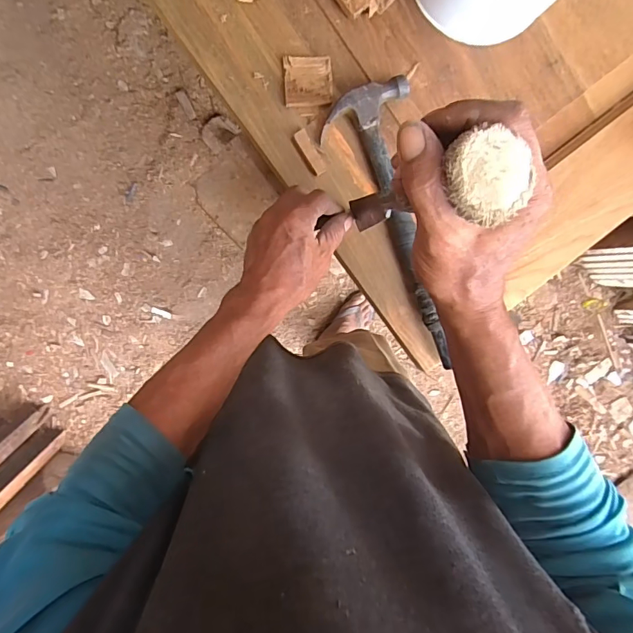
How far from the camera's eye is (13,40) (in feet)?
3.74

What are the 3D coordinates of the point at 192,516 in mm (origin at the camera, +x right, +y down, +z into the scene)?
(-79, 127, 273)

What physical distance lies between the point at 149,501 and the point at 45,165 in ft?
3.86

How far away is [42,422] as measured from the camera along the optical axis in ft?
3.82

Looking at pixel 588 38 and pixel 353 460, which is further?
pixel 588 38

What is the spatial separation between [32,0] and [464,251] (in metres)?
1.47

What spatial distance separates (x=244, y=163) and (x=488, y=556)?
45.6cm

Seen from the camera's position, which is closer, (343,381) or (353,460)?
(353,460)

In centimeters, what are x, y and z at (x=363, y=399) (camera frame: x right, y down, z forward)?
(4.2, 7.6, 40.1)

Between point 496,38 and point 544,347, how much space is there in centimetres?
121.9

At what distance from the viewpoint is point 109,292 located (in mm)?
1212

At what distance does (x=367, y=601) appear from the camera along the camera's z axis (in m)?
0.20

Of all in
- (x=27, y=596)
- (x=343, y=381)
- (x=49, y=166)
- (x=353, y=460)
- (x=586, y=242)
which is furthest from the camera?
(x=49, y=166)

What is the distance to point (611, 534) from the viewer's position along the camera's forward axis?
0.30 m

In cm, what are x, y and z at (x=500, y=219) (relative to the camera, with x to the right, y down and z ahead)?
(9.6, -5.1, 23.3)

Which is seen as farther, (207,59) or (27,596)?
(207,59)

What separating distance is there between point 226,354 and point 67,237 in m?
1.05

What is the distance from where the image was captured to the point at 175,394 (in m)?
0.35

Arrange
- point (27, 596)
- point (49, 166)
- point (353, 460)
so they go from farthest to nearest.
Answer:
point (49, 166) > point (353, 460) > point (27, 596)

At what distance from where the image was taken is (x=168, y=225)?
4.008ft

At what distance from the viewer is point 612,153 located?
1.801 feet

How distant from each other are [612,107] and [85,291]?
122.4 centimetres

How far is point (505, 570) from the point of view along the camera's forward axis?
0.805 ft
